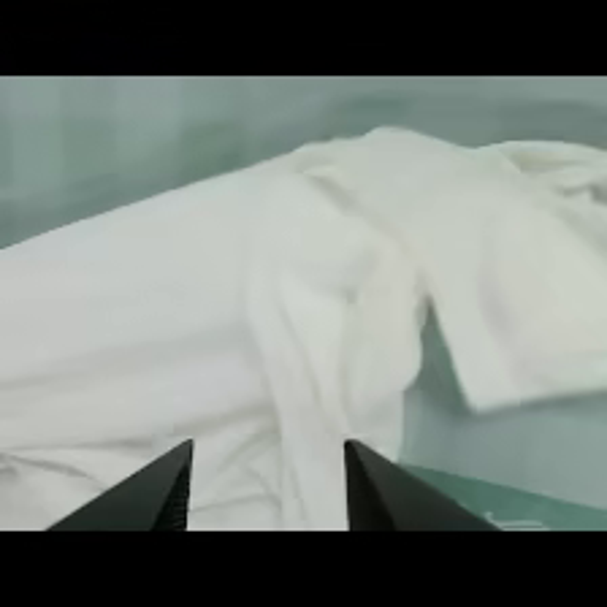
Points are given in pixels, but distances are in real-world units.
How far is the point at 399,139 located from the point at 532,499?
0.595 feet

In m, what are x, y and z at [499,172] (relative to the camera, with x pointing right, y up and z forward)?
(0.102, 0.071, 0.269)

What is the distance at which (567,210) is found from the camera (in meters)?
0.262

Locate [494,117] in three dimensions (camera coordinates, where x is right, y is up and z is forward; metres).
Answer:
(0.097, 0.093, 0.263)

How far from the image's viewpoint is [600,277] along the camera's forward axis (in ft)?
0.856

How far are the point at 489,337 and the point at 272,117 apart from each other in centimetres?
14.7

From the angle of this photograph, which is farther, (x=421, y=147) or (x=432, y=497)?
(x=421, y=147)

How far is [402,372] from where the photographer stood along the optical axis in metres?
0.299

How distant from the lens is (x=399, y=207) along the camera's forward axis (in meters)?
0.285

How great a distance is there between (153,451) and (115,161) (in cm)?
16.4

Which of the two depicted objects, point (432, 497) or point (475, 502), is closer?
point (432, 497)

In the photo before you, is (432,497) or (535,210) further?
(535,210)

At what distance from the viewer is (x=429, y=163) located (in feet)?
0.916

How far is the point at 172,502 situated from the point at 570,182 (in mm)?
209

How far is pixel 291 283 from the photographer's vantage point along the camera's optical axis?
0.301 metres

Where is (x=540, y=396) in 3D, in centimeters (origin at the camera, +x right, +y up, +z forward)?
(12.5, -2.7, 28.1)

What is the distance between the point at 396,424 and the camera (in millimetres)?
305

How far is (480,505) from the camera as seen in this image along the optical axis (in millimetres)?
310

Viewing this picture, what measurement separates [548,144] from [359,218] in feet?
0.273

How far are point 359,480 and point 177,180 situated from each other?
21.5 cm

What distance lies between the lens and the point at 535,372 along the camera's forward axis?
0.909 ft
